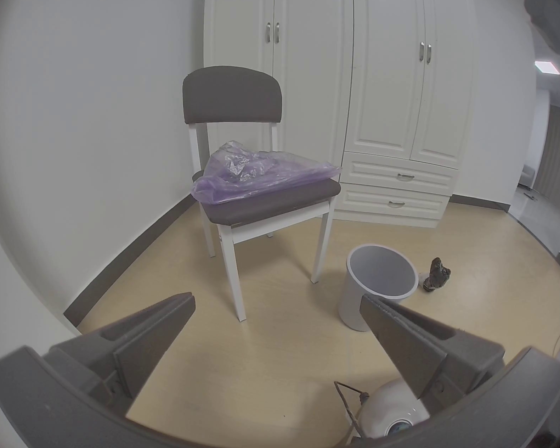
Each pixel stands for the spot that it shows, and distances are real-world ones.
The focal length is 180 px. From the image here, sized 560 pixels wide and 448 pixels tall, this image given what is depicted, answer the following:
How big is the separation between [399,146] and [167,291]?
1.34m

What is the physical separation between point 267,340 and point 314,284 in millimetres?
300

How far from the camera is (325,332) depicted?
22.66 inches

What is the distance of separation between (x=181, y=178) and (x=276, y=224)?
97.4 centimetres

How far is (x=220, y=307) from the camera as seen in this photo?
2.114 feet

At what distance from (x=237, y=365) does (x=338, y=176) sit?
0.99 m

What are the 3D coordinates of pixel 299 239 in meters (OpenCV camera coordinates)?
(0.107, 0.083, 1.007)

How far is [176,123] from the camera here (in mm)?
951

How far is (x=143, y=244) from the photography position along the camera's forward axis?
84.4 cm

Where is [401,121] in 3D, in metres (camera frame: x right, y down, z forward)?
(0.657, -0.530, 0.778)

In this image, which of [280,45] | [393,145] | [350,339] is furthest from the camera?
[393,145]

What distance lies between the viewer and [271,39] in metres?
0.64

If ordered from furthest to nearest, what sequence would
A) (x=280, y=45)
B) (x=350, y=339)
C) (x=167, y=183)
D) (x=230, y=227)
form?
1. (x=167, y=183)
2. (x=280, y=45)
3. (x=350, y=339)
4. (x=230, y=227)

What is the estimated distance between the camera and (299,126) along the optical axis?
2.910 feet

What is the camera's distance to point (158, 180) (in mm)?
908

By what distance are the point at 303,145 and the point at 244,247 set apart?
0.63 meters

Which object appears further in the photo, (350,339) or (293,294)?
(293,294)

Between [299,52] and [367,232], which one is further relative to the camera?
[367,232]

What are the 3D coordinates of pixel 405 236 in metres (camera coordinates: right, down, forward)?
(0.793, 0.092, 1.030)

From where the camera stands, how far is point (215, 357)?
0.49m

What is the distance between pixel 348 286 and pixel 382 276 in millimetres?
202

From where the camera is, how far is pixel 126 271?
71.8 centimetres

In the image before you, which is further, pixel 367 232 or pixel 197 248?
pixel 367 232
